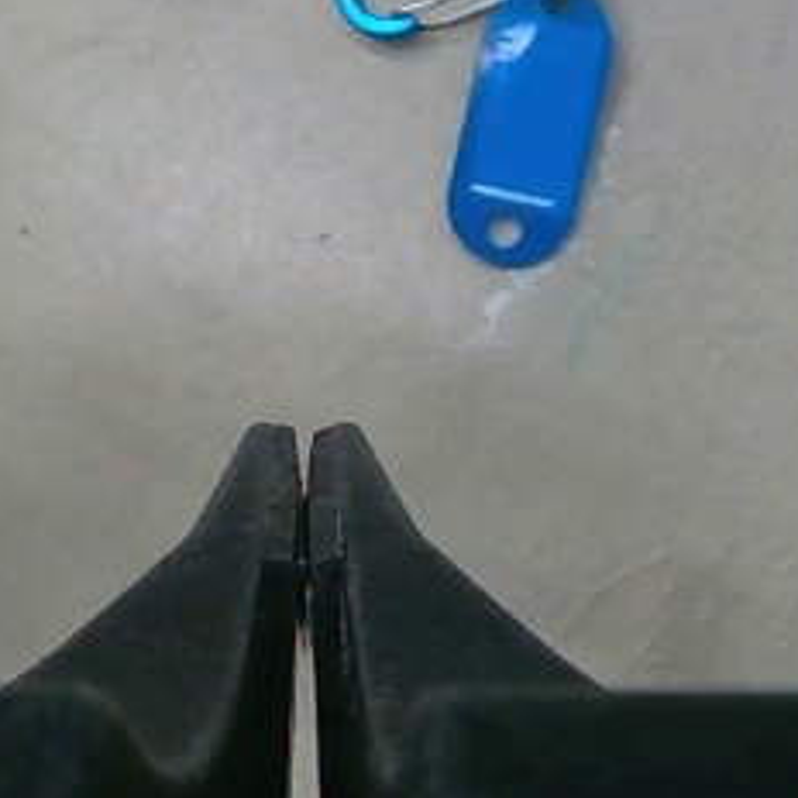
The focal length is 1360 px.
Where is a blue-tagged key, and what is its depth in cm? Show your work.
Position in the image: (548, 39)
Edge pixels: (469, 111), (596, 139)
Span in pixels = √((596 − 469)² + (139 − 111)²) = 130 px
Real span ≈ 2.2 cm
Distance = focal length × real span ÷ span in pixels = 1360 × 2.2 ÷ 130 = 23.0 cm
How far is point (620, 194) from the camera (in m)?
0.23
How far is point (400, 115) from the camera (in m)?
0.24
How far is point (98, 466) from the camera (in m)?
0.25
